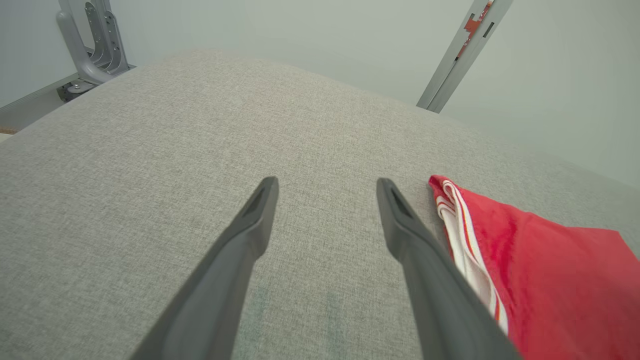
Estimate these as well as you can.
Relative to the camera, the garment at [540, 280] sits at a depth of 18.5cm.
From the lens, the point at [60, 109] is about 23.6cm away.
Comparing the point at [299, 45] and the point at [471, 183], the more distant object is the point at [299, 45].
The distance from the camera to the point at [464, 262] is 18.5cm.
The point at [163, 164] sits 20.6cm from the camera.
